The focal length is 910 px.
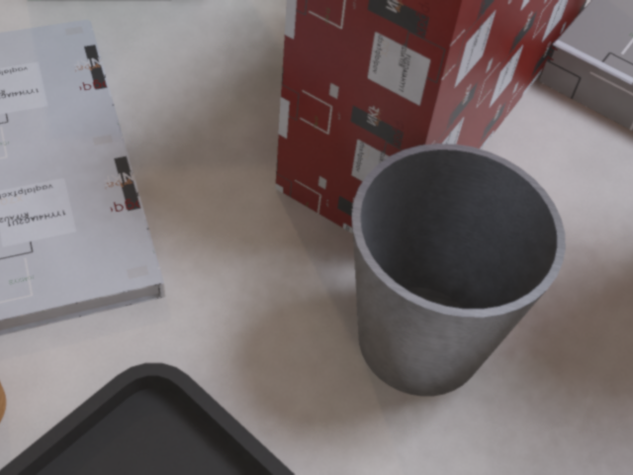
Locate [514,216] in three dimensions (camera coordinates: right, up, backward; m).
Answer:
(0.078, 0.008, -0.356)

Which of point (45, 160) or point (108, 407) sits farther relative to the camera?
point (45, 160)

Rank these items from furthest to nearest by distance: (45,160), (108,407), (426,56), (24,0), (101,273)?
(24,0) → (45,160) → (101,273) → (108,407) → (426,56)

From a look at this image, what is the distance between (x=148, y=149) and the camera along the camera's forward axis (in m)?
0.448

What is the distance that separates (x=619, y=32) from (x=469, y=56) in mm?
178

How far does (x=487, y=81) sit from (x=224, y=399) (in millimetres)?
176

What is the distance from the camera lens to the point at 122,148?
1.415 ft

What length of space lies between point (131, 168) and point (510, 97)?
19.3cm

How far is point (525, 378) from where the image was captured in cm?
38.9

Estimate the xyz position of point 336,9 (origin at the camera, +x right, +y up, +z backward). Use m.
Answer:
(0.007, 0.084, -0.335)

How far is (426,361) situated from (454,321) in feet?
0.133

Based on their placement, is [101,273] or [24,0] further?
[24,0]

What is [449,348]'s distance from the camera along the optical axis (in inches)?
13.06

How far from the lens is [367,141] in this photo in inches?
14.75

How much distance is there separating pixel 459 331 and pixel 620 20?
25.6 cm

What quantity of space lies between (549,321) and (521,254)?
0.064 meters

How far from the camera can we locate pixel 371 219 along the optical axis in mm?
352

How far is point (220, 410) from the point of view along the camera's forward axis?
355 millimetres

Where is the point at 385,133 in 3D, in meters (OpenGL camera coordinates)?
(0.028, 0.042, -0.365)

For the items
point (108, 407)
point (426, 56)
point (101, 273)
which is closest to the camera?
point (426, 56)

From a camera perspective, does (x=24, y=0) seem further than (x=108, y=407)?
Yes

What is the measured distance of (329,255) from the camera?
1.374 ft

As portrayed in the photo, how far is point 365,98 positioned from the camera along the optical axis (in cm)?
35.8
